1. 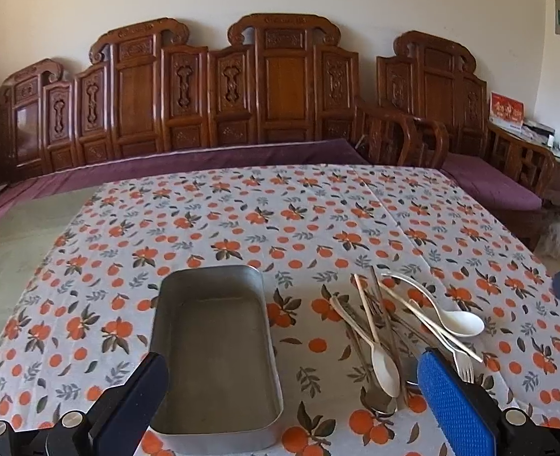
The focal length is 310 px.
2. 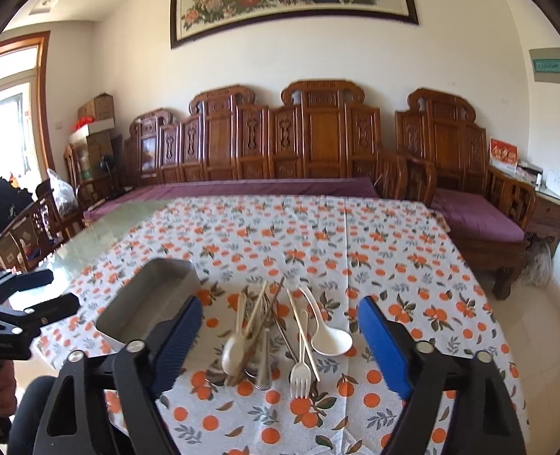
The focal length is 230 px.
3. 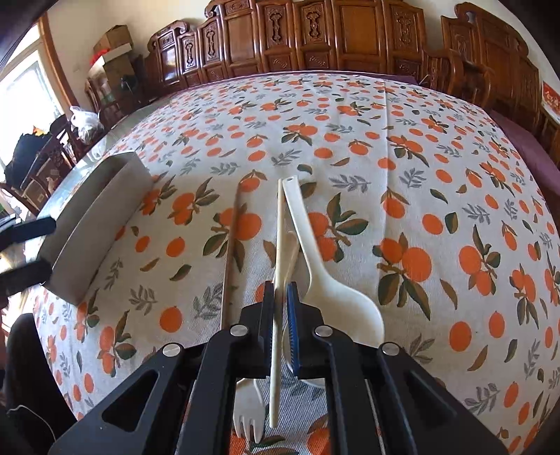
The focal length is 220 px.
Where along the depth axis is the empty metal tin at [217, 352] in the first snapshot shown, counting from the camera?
320 mm from the camera.
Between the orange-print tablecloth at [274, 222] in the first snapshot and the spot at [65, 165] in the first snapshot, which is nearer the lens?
The orange-print tablecloth at [274, 222] in the first snapshot, I think.
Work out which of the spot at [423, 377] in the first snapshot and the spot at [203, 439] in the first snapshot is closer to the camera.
Closer: the spot at [423, 377] in the first snapshot
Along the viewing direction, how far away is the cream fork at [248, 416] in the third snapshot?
Looks like 94 mm.
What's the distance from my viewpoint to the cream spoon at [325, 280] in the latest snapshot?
It's 136 mm away.
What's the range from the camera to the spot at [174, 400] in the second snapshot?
It's roughly 216 mm from the lens.
